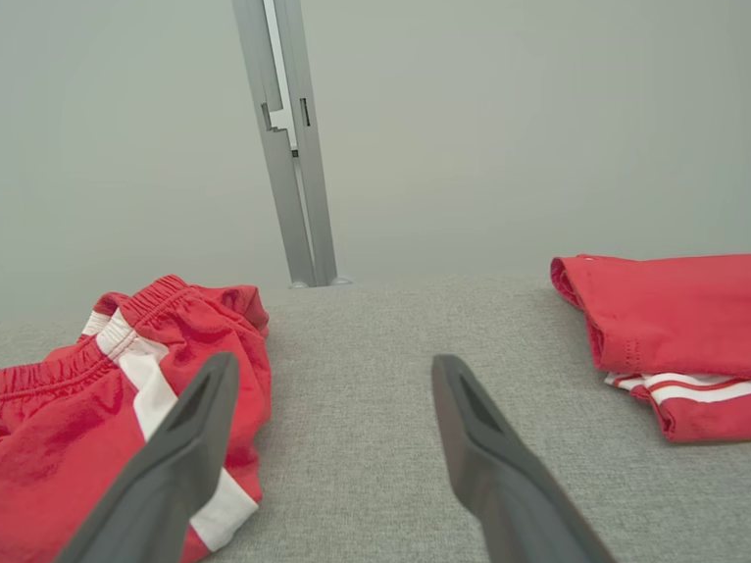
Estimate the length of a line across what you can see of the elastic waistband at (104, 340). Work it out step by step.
Actual size ~ 9.9 cm
Edges: (1, 399), (168, 305)
Size in the image = sqrt((168 - 1)**2 + (399 - 305)**2) = 192 px
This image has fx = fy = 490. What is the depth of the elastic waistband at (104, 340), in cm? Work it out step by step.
Depth = focal length * actual size / size in the image = 490 * 9.9 / 192 = 25.3 cm
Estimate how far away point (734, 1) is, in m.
0.52
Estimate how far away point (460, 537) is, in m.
0.21
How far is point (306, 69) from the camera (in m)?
0.61
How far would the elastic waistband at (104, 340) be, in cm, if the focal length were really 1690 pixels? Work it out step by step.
Depth = focal length * actual size / size in the image = 1690 * 9.9 / 192 = 87.1 cm
